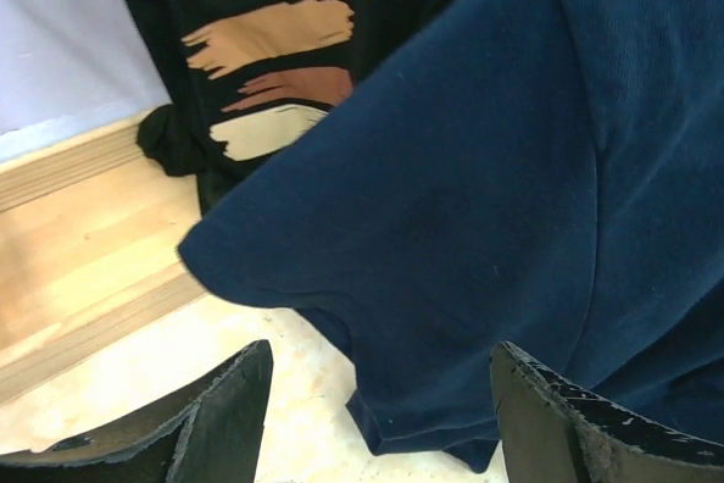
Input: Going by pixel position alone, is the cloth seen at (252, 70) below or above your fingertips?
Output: above
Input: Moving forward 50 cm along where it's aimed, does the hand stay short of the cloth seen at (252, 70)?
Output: no
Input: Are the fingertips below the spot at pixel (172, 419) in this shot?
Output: no
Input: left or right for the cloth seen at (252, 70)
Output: left
